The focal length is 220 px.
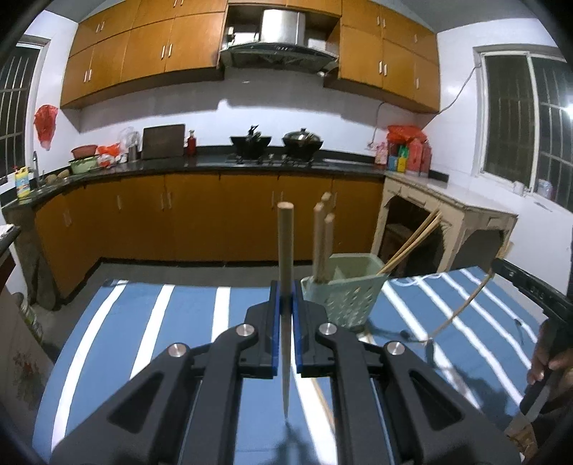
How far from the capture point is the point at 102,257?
4.641 feet

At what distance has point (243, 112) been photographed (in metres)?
1.64

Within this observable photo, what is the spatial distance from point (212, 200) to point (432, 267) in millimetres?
1830

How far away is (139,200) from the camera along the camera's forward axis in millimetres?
1263

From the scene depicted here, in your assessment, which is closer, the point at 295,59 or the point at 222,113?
the point at 295,59

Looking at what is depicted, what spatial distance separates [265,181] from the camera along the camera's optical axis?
1374mm

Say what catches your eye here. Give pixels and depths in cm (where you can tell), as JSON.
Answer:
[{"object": "wooden-handled utensil", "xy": [285, 247]}, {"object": "pale green slotted utensil holder", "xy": [346, 293], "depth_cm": 30.6}, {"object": "thin wooden stick", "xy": [462, 308]}]

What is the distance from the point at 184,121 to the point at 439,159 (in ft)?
7.78

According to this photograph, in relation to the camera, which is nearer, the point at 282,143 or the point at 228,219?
the point at 228,219

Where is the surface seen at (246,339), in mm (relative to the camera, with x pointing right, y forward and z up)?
(-14, 73, -39)

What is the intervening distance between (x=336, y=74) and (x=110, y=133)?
210.2 centimetres

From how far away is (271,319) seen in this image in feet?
0.28

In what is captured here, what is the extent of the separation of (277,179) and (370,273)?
1129mm

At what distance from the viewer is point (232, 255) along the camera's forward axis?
1.58 metres

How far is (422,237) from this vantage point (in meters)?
0.27

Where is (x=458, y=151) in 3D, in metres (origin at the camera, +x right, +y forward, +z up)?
(1.526, 1.395, 0.727)

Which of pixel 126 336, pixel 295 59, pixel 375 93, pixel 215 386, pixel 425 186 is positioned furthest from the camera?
pixel 375 93

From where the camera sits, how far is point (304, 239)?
160.6 cm
